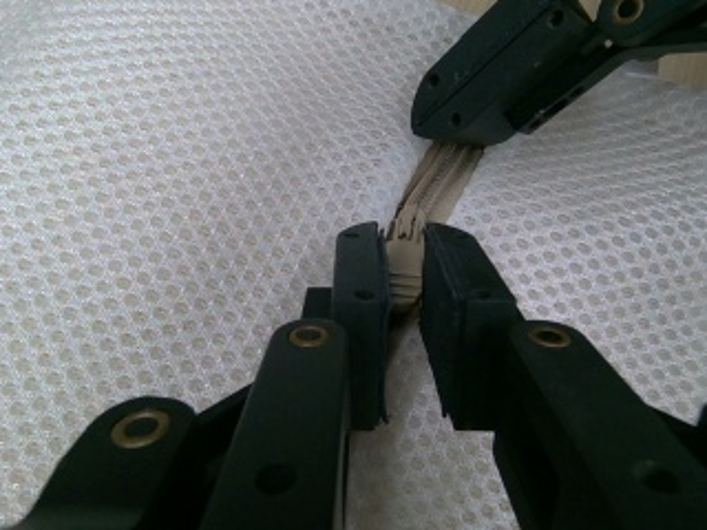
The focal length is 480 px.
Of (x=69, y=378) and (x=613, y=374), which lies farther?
(x=69, y=378)

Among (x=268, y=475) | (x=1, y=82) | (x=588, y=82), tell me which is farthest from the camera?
(x=1, y=82)

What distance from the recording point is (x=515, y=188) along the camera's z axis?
12.5 centimetres

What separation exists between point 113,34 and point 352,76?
6.5 centimetres

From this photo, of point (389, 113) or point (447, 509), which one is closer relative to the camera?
point (447, 509)

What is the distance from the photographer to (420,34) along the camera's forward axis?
0.463 ft

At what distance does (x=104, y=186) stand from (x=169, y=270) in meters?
0.03

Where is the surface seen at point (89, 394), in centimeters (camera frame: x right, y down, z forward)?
(-5.6, 2.8, 10.3)

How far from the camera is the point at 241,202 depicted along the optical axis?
11.9cm

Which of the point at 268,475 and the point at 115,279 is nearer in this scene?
the point at 268,475

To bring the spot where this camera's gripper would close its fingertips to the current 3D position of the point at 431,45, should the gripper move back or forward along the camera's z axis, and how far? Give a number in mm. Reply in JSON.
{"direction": "forward", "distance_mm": 27}

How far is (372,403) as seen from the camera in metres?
0.07

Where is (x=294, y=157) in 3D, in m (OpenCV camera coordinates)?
(-0.015, -0.028, 0.124)

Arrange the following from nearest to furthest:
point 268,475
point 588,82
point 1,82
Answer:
point 268,475 < point 588,82 < point 1,82

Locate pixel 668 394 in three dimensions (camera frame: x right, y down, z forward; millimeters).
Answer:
(70, 29, 104)

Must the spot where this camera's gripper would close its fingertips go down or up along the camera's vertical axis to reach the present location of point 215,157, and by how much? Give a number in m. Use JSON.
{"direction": "up", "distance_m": 0.035}

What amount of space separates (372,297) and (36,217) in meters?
0.09

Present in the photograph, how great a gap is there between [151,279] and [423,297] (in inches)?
2.46

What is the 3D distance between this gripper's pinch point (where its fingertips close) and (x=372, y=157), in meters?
0.04

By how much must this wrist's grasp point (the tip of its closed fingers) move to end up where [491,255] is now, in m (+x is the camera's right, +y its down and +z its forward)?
(0.020, -0.010, 0.003)

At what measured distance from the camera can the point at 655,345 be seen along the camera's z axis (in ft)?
0.36

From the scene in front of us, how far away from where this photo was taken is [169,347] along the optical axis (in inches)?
4.23

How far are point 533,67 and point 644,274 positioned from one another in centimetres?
5.7

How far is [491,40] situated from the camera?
0.336 feet

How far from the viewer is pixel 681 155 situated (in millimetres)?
125

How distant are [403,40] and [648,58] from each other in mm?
69

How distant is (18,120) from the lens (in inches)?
4.72
